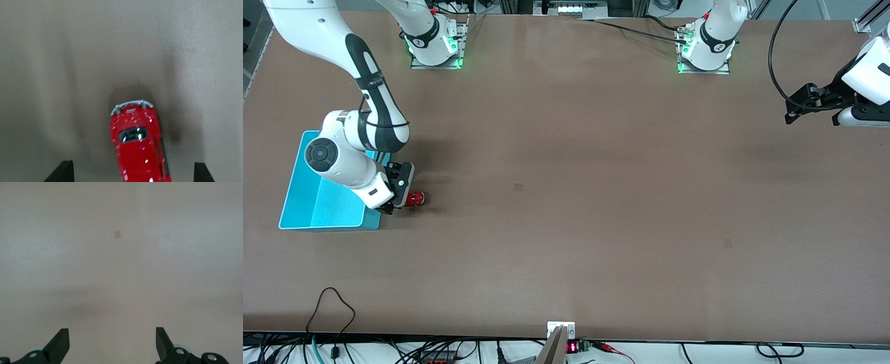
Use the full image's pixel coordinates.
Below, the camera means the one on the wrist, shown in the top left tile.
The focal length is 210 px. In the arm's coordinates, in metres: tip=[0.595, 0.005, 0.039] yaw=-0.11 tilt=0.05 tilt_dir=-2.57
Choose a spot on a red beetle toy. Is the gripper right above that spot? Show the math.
Red beetle toy: at (140, 164)
Where the gripper would land: (135, 167)
Error right in the image ≈ 0.004 m
Error up in the image ≈ 0.003 m
Image right, in the arm's axes = (cos(yaw), sin(yaw)) = (cos(-0.11), sin(-0.11)) = (0.994, -0.110)
Image up, in the arm's axes = (-sin(yaw), cos(yaw)) = (0.110, 0.994)
Move = error right × image right + error up × image up = 0.004 × (0.994, -0.110) + 0.003 × (0.110, 0.994) = (0.004, 0.003) m
Goal = tip + move = (0.595, 0.005) + (0.004, 0.003) = (0.599, 0.008) m
Distance to move = √(0.004² + 0.003²) = 0.005 m
Lined up (within 0.02 m)? 0.005 < 0.02, so yes
